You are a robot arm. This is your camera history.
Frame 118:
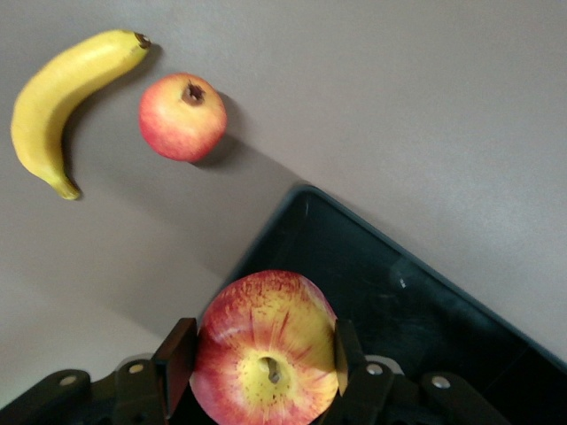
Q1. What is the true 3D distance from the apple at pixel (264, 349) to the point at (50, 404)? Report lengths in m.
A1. About 0.073 m

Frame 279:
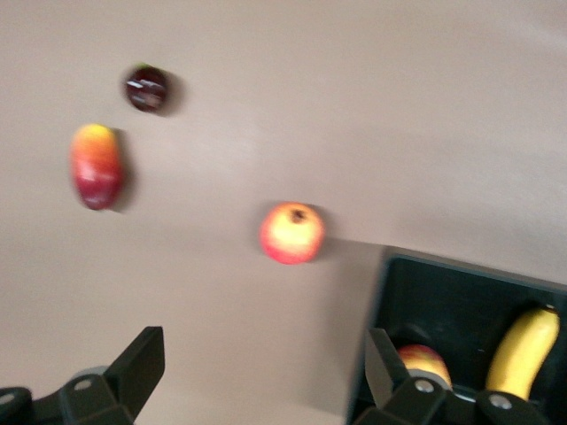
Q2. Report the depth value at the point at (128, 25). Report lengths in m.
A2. About 0.489 m

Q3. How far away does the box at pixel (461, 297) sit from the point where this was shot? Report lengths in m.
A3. About 0.443 m

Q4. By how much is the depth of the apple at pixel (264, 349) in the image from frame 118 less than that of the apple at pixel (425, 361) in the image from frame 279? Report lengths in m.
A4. 0.261 m

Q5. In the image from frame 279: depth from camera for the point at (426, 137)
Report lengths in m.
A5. About 0.430 m

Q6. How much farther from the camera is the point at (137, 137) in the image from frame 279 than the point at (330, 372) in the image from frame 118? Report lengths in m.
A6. 0.362 m

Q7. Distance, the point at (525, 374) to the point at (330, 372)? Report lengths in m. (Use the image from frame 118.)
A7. About 0.394 m

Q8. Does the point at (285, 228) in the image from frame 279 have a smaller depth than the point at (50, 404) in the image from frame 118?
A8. No

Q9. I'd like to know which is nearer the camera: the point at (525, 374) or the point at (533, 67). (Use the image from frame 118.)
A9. The point at (533, 67)

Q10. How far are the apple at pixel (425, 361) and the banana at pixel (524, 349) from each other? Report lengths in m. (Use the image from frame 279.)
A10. About 0.115 m

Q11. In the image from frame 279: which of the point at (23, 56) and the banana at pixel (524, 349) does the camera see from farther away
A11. The point at (23, 56)

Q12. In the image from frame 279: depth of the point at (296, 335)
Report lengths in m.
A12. About 0.490 m

